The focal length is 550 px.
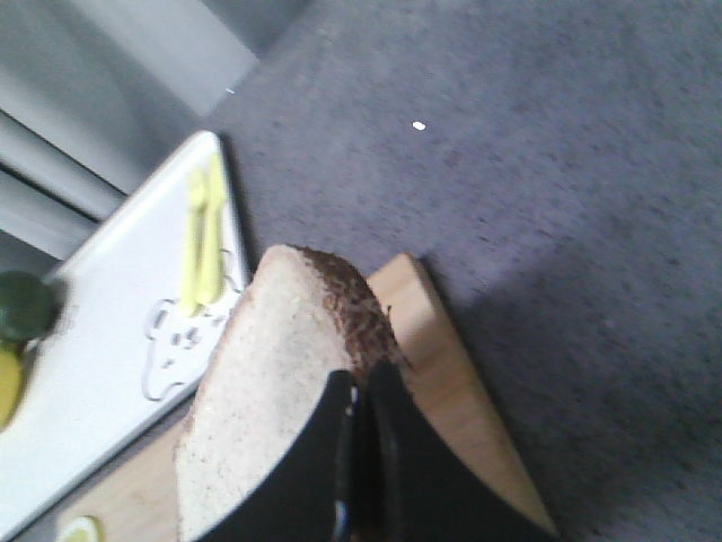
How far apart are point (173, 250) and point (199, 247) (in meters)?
0.05

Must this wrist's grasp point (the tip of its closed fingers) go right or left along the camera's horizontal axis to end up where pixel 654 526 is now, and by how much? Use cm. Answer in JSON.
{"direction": "right", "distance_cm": 9.9}

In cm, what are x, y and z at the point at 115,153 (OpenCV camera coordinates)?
(-26.6, -11.5, 61.4)

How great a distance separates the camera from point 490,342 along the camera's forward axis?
0.26 meters

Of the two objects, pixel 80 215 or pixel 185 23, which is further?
pixel 80 215

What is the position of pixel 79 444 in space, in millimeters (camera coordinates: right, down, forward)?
(-221, 148, 446)

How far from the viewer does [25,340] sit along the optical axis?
1.864 feet

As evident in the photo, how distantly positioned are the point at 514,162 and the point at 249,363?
0.19 meters

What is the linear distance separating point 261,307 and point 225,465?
0.185 ft

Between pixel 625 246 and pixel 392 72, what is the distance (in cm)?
23.6

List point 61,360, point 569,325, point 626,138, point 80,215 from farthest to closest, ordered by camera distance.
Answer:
point 80,215 → point 61,360 → point 626,138 → point 569,325

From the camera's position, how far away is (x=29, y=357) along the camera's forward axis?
0.58 metres

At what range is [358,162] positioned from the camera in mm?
392

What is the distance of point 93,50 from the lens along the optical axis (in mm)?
574

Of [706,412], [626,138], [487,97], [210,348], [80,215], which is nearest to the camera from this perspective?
[706,412]

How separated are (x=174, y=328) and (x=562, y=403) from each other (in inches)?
12.16

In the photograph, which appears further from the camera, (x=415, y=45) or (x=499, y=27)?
(x=415, y=45)

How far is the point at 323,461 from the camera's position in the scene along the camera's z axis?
0.259ft

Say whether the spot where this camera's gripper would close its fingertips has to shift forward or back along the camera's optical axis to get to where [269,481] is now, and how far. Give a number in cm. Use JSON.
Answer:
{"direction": "back", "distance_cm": 4.2}

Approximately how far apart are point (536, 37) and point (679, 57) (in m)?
0.09

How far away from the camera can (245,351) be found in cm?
18.4

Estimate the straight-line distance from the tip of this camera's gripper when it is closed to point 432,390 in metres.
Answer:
0.14

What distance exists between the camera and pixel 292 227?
40.6 centimetres

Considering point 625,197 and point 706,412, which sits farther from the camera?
point 625,197

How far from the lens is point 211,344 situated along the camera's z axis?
39.6 centimetres

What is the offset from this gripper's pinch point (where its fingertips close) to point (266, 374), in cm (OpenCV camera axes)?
(-3.0, 0.3, 5.1)

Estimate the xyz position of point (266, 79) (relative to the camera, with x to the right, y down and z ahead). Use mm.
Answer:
(-88, -173, 541)
